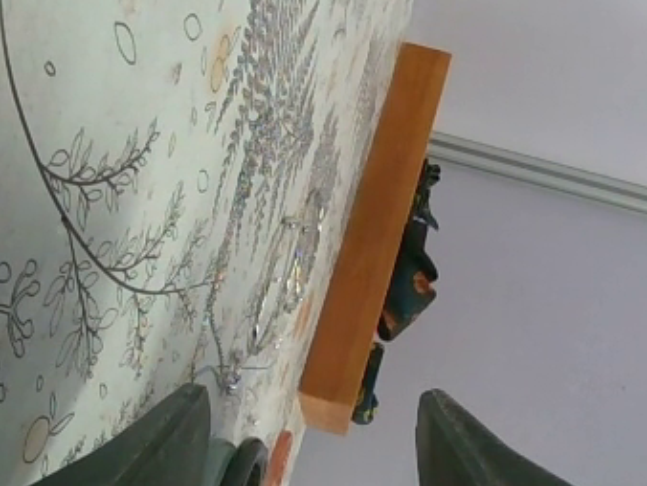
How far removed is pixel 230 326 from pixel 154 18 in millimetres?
155

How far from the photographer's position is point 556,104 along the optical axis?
87.6 cm

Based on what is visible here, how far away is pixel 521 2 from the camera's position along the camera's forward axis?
0.726 metres

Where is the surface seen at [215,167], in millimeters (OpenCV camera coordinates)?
(-28, -20, 199)

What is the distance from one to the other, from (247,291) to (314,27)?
0.101 metres

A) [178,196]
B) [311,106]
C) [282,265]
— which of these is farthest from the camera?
[282,265]

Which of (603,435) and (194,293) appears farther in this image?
(603,435)

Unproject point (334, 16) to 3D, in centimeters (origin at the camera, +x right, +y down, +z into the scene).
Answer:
(0.4, -9.3, 31.7)

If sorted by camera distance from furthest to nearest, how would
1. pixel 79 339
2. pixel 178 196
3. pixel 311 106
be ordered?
pixel 311 106 → pixel 178 196 → pixel 79 339

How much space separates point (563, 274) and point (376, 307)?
0.448 meters

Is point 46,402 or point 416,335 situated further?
point 416,335

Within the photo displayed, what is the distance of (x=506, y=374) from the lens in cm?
94.6

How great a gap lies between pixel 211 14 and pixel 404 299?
20.45 inches

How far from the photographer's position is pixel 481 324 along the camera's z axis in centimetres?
96.6

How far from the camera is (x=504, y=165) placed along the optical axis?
1.018 m

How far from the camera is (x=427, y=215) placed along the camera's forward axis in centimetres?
89.9

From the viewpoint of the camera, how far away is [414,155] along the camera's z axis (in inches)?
26.85

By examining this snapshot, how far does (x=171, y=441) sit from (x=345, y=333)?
1.693 feet

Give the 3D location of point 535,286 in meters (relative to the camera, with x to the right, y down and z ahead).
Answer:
(0.279, 0.058, 0.983)

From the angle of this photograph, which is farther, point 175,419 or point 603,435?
point 603,435

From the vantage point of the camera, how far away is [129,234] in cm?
14.9

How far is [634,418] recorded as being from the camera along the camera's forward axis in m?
0.928

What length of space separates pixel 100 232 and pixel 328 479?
0.822 meters
